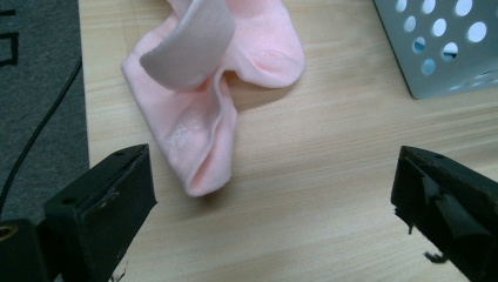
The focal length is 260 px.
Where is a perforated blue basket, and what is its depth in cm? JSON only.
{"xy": [442, 32], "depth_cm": 13.8}
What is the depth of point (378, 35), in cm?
18.1
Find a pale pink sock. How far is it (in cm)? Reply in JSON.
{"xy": [190, 115], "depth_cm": 13.9}
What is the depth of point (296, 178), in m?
0.15
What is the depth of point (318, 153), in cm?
15.6
